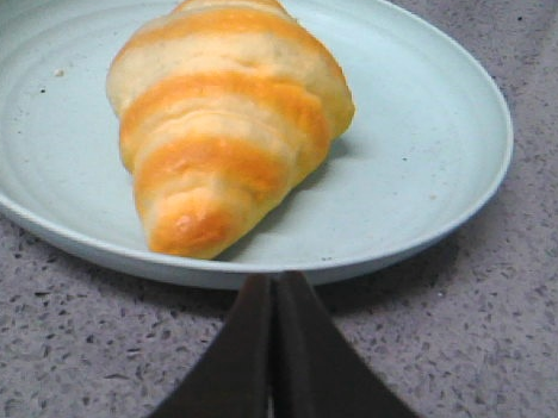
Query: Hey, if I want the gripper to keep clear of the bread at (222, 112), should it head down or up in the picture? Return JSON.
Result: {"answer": "down"}
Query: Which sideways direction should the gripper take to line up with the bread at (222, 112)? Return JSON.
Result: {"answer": "left"}
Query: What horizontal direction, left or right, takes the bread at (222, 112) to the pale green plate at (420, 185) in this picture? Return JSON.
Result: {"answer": "right"}
